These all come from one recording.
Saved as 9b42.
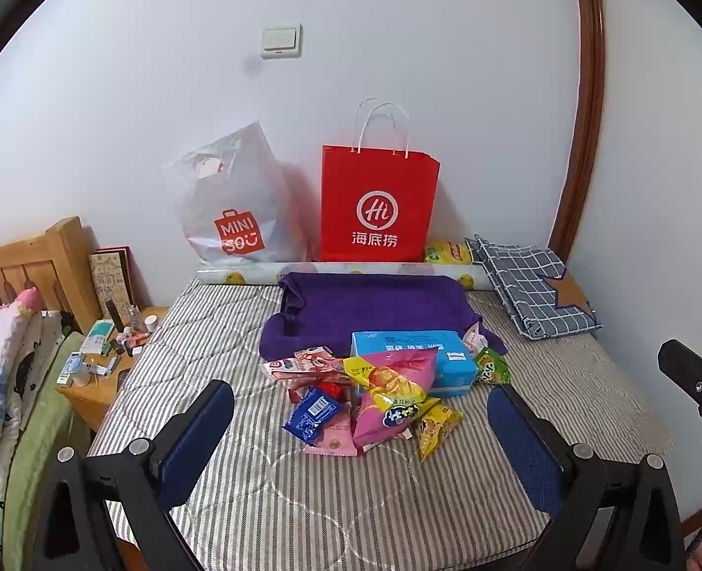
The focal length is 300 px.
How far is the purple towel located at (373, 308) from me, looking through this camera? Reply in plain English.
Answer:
About 56.5 cm.
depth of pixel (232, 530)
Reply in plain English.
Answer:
Close to 20.4 cm.
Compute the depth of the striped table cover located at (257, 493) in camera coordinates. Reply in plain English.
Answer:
I'd say 24.7 cm.
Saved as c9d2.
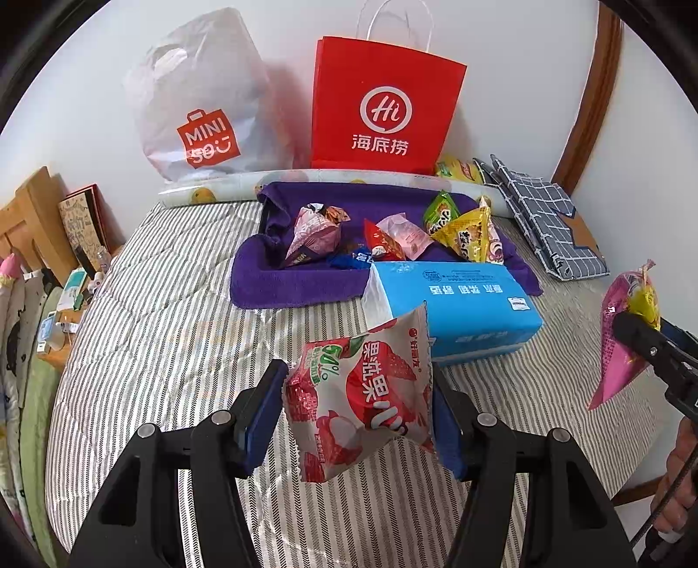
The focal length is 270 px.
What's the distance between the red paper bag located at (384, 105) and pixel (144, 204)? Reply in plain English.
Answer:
Best guess: 60.0 cm.
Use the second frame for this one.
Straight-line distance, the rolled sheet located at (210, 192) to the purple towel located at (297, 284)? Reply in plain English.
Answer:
Straight line: 25.7 cm.
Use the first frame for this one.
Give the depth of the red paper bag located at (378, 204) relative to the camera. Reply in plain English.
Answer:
60.4 cm, roughly.
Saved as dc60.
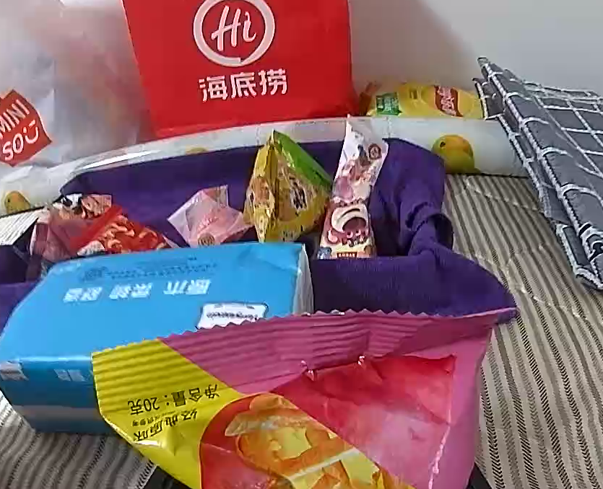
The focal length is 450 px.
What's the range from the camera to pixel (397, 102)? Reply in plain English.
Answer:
Depth: 48.0 cm.
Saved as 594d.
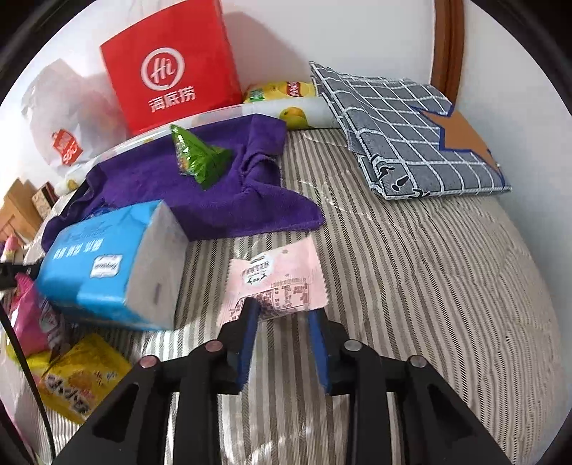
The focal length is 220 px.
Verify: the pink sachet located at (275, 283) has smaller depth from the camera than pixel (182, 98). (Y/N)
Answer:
Y
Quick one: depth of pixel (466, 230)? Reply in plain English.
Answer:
Roughly 17.0 cm from the viewpoint.
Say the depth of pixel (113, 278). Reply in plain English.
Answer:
That's 10.0 cm.
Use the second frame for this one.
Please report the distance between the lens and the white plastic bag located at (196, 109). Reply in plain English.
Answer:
Roughly 27.0 cm.
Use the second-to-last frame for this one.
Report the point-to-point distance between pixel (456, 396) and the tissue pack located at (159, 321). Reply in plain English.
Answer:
It's about 12.7 cm.
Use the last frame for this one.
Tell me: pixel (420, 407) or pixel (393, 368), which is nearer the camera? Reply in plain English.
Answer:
I'd say pixel (420, 407).
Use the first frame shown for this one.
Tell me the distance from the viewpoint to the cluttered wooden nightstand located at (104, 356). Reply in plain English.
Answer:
The depth is 59.2 cm.
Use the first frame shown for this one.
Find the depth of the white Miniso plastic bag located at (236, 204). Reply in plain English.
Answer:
Depth: 54.0 cm.
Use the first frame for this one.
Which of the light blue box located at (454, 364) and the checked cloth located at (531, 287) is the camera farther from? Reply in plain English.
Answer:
The checked cloth lies farther out.
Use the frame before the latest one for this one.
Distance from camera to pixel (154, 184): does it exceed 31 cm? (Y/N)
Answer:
Y
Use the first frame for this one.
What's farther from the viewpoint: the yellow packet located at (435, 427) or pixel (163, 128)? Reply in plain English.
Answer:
Pixel (163, 128), I'd say.
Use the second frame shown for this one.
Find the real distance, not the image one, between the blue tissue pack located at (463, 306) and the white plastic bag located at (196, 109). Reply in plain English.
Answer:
Estimated: 42.9 cm.
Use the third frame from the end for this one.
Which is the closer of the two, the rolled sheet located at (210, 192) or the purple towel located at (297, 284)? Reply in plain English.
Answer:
The purple towel is closest.
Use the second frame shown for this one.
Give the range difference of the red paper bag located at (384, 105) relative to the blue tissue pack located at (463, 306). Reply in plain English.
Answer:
It's 14.4 cm farther away.
